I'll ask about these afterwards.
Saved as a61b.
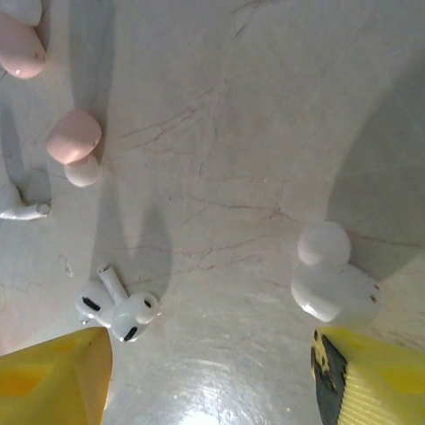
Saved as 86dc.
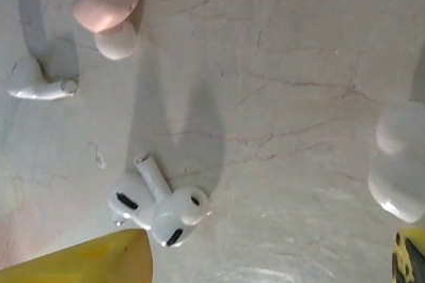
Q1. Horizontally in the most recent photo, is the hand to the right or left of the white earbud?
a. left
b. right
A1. b

